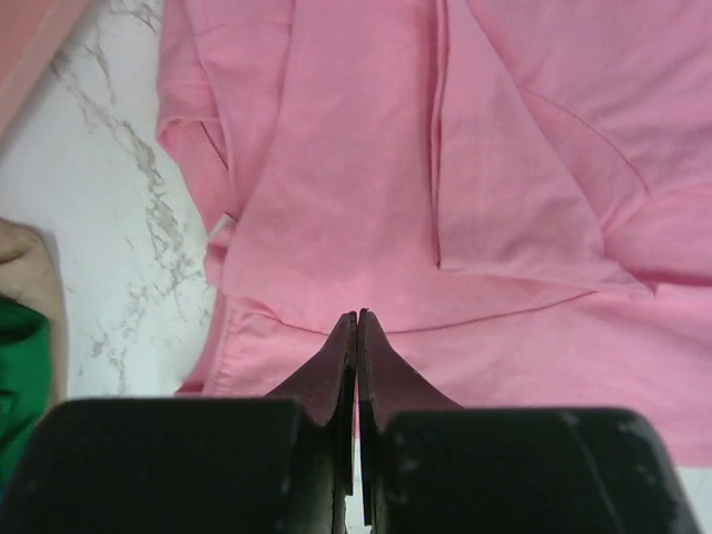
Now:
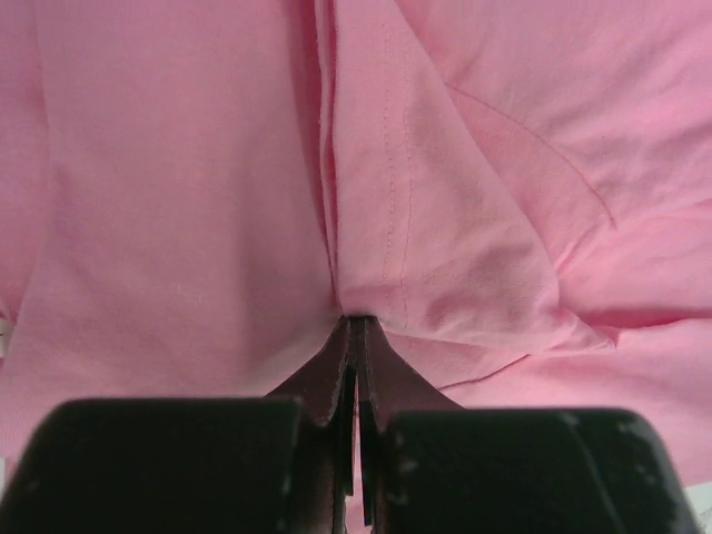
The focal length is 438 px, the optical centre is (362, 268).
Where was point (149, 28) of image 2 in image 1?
[343, 49]
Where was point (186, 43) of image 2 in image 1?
[361, 58]
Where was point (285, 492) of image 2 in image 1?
on the gripper
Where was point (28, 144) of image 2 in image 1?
[269, 112]
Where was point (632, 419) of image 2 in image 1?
on the gripper
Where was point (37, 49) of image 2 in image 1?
[285, 61]
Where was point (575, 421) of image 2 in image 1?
on the gripper
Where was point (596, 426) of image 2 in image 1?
on the gripper
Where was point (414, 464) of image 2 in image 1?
on the gripper
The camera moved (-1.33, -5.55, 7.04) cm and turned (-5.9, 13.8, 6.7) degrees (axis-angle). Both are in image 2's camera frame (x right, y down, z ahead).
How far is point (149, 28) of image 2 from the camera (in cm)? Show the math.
Match in image 1: (343, 49)
Lens distortion: small
Corrected for the turn = (343, 49) rotated by (5.9, -13.8, -6.7) degrees = (198, -13)
Disparity in x = 198 - 149 = 49 px
Pixels from centre = 198 - 362 = -164 px
Depth = (focal length × move right - pixels from centre × move ahead) / disparity = (438 × (-1.33) - (-164) × 7.04) / 49 = (-582.54 - (-1154.56)) / 49 = 572.02 / 49 = 11.7 cm
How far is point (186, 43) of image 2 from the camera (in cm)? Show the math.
Match in image 1: (361, 58)
Lens distortion: small
Corrected for the turn = (361, 58) rotated by (5.9, -13.8, -6.7) degrees = (220, -2)
Disparity in y = -2 - 43 = -45 px
Pixels from centre = -2 - 268 = -270 px
Depth = (focal length × move down - pixels from centre × move ahead) / disparity = (438 × (-5.55) - (-270) × 7.04) / (-45) = (-2430.9 - (-1900.8)) / (-45) = -530.1 / (-45) = 11.8 cm
